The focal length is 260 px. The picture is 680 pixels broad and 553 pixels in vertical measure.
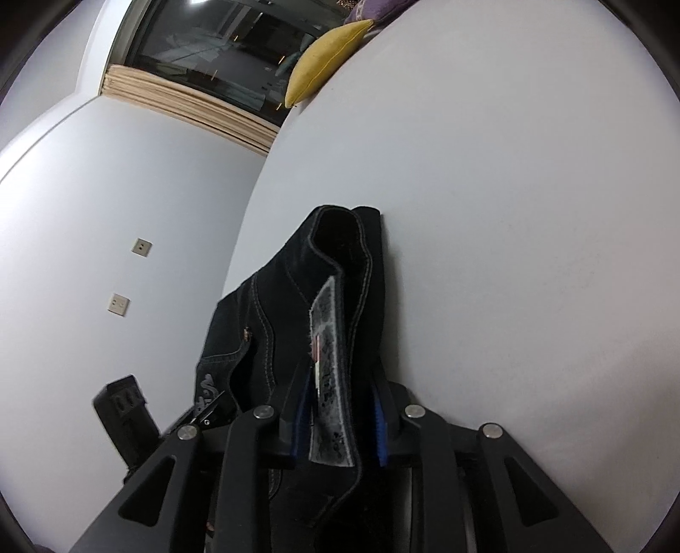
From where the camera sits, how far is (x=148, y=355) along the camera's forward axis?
0.985 meters

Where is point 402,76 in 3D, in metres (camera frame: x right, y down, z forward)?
(0.101, -0.347, 0.304)

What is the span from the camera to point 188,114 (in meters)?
1.423

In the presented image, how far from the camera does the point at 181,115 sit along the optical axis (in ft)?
4.602

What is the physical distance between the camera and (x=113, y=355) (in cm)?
86.1

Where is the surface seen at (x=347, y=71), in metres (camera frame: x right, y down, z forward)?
(0.027, -0.672, 0.586)

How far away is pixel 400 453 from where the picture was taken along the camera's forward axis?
0.214ft

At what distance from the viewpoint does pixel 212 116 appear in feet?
4.943

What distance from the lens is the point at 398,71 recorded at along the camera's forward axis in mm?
319

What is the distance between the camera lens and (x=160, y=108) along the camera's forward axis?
129.3cm

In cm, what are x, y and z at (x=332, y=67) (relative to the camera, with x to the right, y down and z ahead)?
(-1.8, -79.4, 67.1)

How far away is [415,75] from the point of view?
27.4 cm
